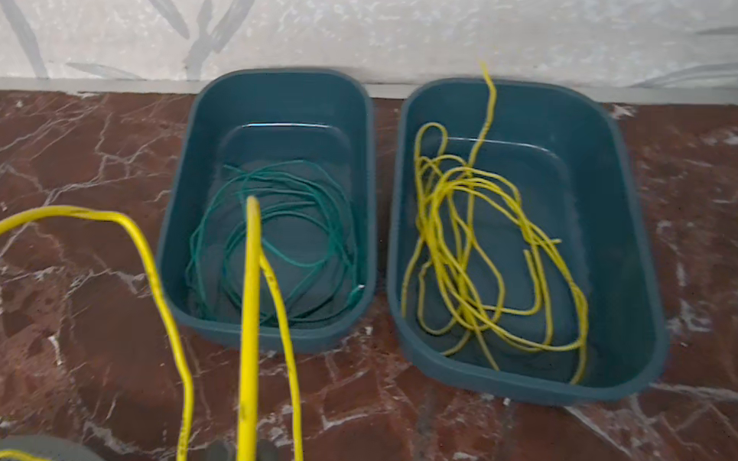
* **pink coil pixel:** not found
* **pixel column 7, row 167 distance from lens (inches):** 18.9
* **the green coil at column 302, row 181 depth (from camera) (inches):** 19.3
